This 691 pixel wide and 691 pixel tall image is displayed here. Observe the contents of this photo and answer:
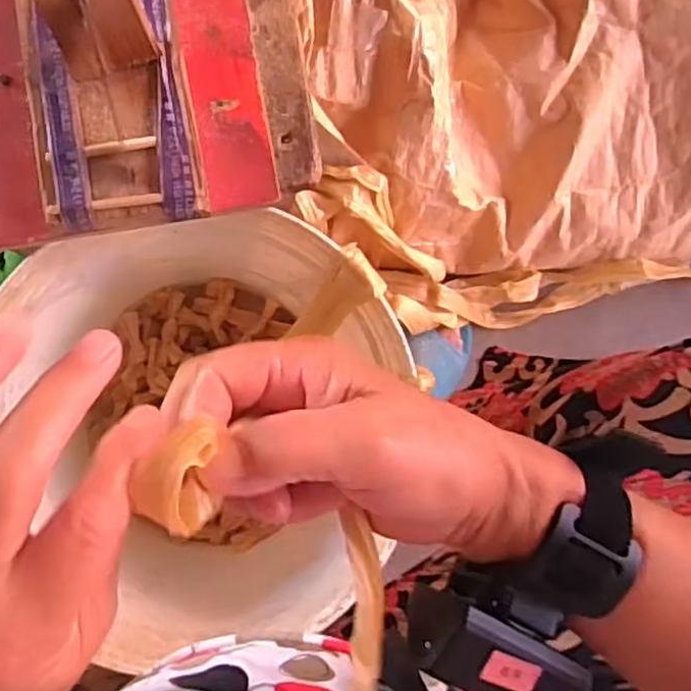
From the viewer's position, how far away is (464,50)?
30.08 inches

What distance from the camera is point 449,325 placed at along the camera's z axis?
80.1 centimetres

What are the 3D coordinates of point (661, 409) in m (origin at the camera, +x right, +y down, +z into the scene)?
(0.189, 0.034, 0.452)

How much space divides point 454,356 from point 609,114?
31.6 centimetres

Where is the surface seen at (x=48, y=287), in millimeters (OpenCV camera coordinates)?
(-216, -43, 476)

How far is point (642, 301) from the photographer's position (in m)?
0.894

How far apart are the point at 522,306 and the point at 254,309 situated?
326 mm

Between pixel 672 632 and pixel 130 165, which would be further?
pixel 130 165

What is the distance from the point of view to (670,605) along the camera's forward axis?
28.2 cm

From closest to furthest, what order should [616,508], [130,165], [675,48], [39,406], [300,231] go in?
[39,406], [616,508], [130,165], [300,231], [675,48]

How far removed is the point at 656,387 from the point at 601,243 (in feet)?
1.276

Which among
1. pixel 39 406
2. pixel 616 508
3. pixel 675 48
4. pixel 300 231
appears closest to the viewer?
pixel 39 406

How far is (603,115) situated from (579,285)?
0.205 meters

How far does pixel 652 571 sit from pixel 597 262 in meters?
0.620

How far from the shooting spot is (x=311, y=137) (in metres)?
0.396

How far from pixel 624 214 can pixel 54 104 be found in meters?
0.652

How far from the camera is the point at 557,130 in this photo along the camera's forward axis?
2.455ft

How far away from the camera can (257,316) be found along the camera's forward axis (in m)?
0.734

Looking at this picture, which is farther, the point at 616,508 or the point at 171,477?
the point at 616,508

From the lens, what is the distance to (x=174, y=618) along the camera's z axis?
0.499 m

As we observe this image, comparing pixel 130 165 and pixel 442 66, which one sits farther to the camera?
pixel 442 66

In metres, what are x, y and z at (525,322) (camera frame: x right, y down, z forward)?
(0.211, -0.035, 0.857)

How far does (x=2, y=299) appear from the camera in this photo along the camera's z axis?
1.403 feet
